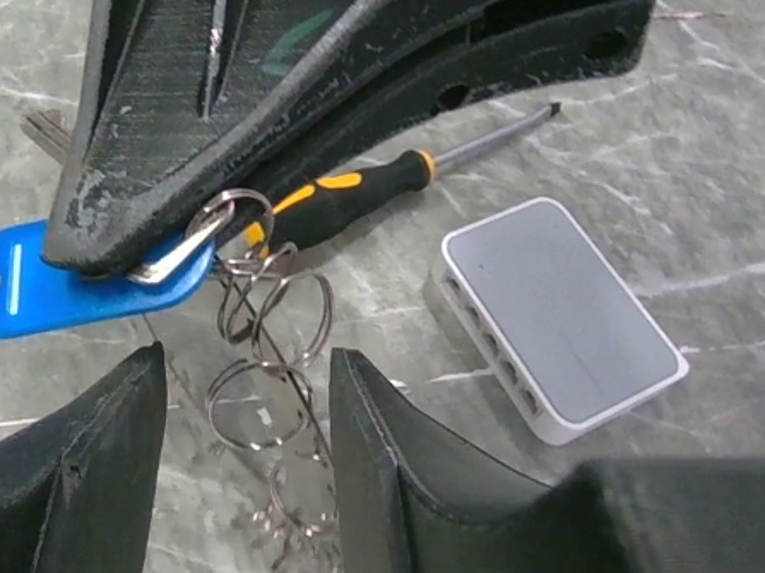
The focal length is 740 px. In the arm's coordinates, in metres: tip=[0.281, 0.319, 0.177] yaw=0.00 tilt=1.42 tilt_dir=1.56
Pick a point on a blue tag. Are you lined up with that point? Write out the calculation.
Blue tag: at (19, 296)
Spot straight below the gripper: (235, 543)
Offset right in the picture ≈ -0.040 m
Offset up in the picture ≈ 0.002 m
Picture right, in the arm's axes = (cos(yaw), sin(yaw)) = (cos(0.00), sin(0.00)) = (1.000, 0.000)
Picture up, in the arm's axes = (-sin(yaw), cos(yaw)) = (0.000, 1.000)
Move = offset right × picture right + offset up × picture up = -0.040 × (1.000, 0.000) + 0.002 × (0.000, 1.000) = (-0.040, 0.002) m
Target = tip + move = (0.281, 0.319) + (-0.040, 0.002) = (0.241, 0.321) m
Length of the move = √((-0.040)² + 0.002²) = 0.040 m
Lined up (within 0.02 m)? 0.040 ≥ 0.02, so no
